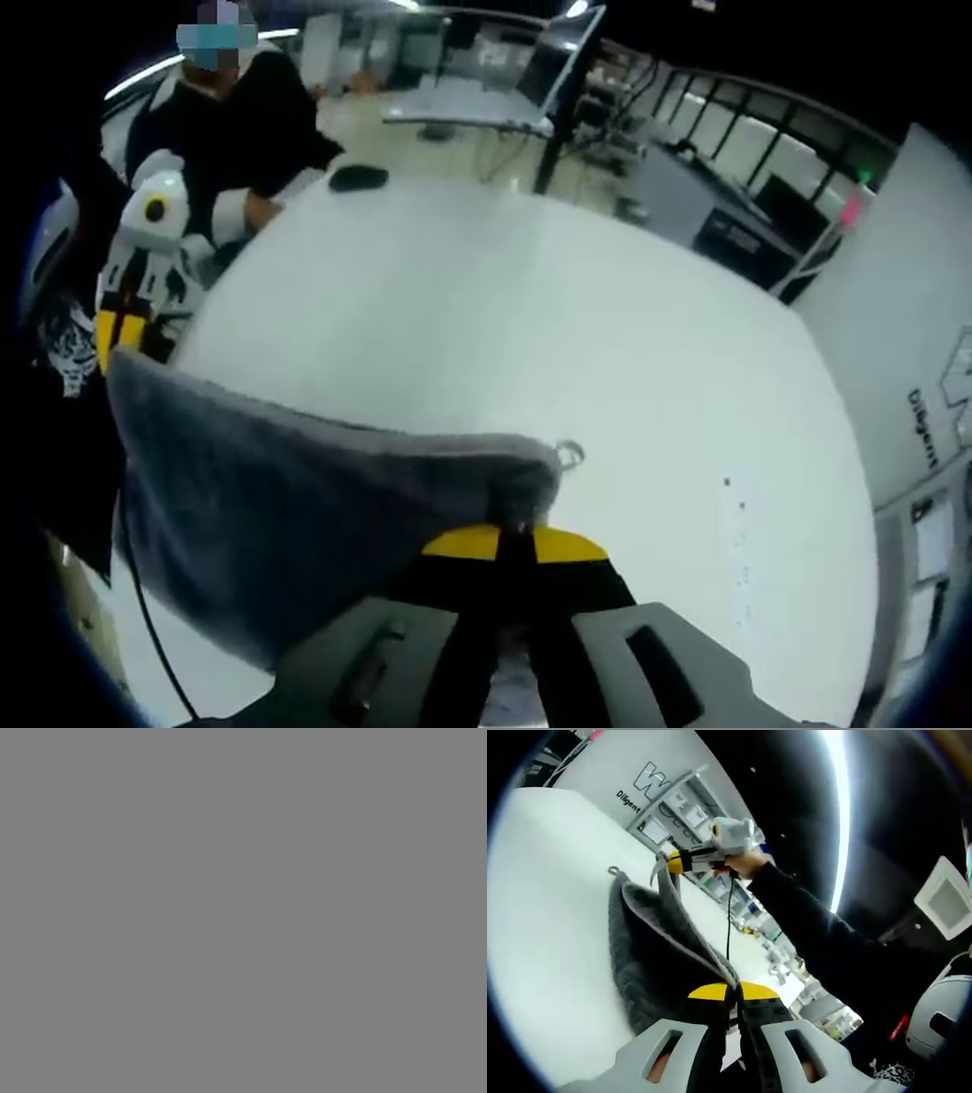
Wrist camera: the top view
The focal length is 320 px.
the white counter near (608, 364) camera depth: 31 cm
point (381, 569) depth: 15 cm
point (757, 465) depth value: 28 cm
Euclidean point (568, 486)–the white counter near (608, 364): 13 cm
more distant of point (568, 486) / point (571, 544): point (568, 486)
